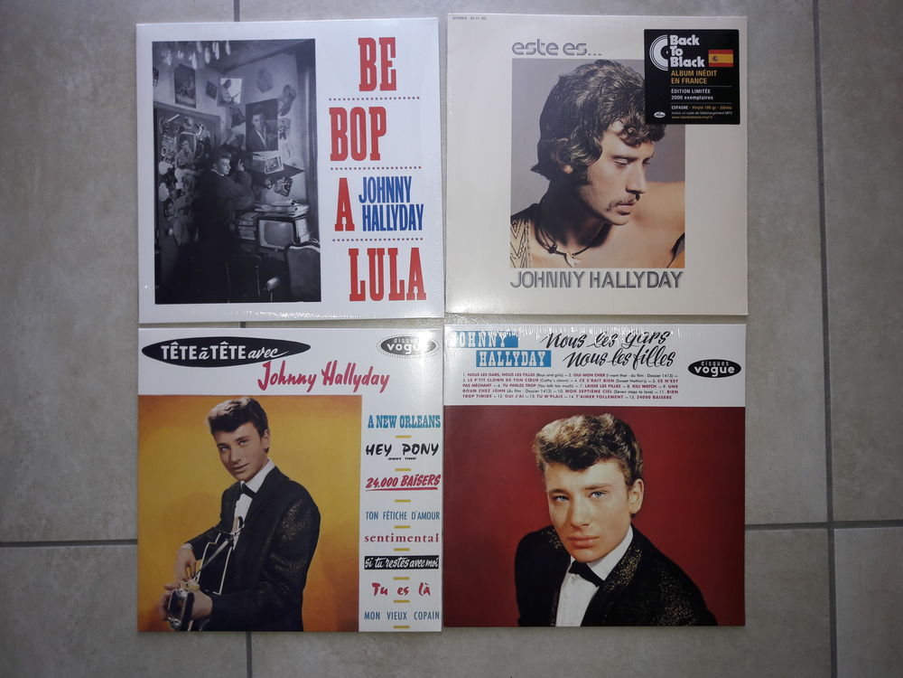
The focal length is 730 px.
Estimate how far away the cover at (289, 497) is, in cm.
76.2
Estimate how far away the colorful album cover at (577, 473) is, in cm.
76.4
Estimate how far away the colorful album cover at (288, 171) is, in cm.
76.6
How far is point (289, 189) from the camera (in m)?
0.764
